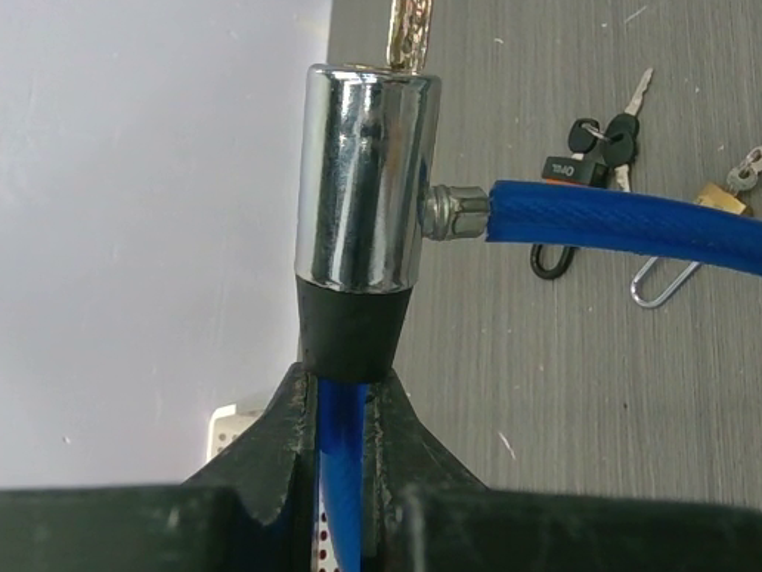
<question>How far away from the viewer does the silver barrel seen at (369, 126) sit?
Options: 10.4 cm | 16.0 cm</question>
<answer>10.4 cm</answer>
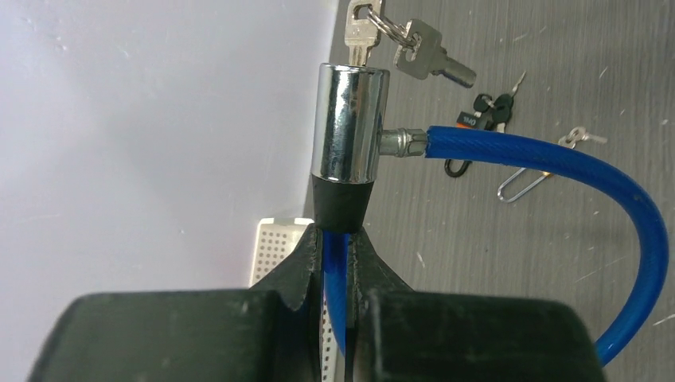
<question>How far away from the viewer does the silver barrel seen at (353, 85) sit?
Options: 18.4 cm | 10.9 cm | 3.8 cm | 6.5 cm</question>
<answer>10.9 cm</answer>
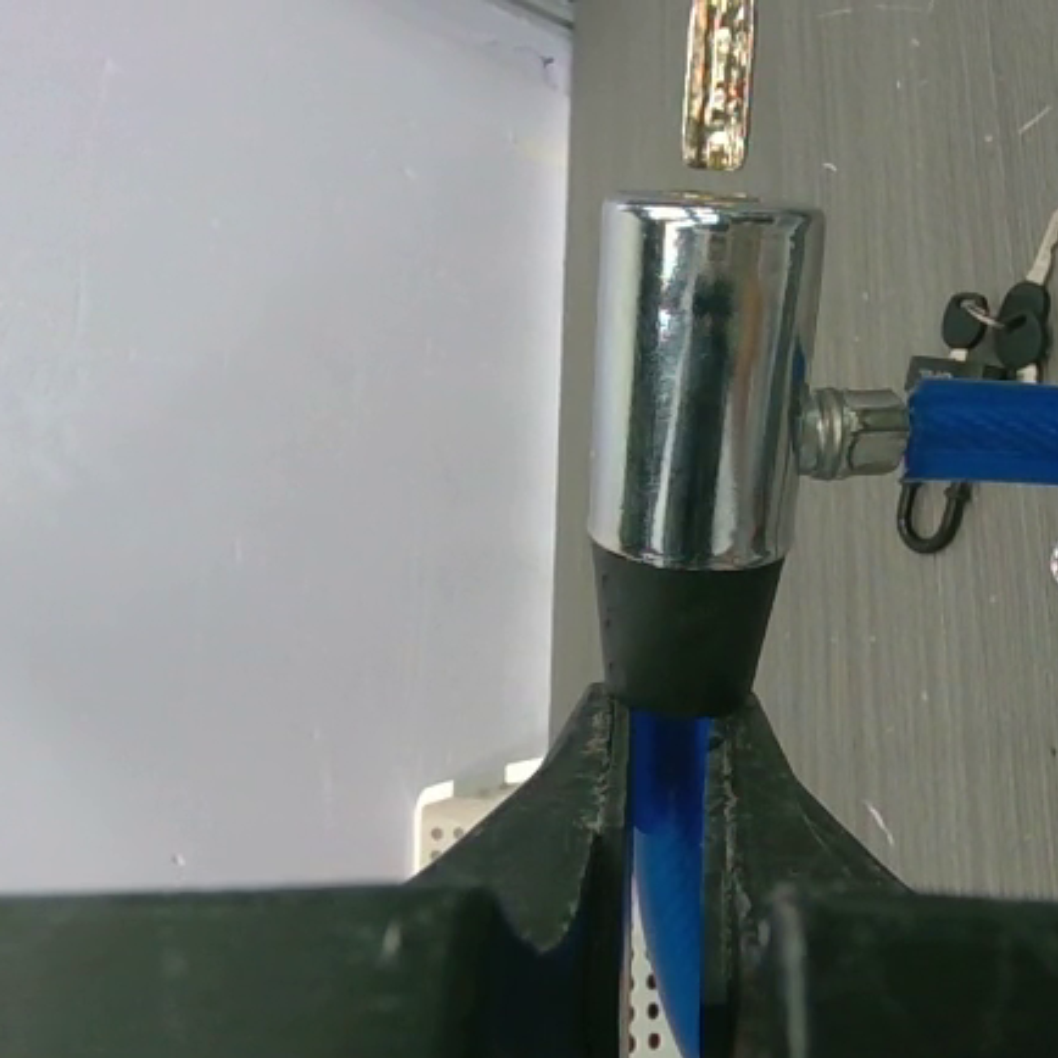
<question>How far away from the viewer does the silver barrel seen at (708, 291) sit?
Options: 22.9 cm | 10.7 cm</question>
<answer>10.7 cm</answer>
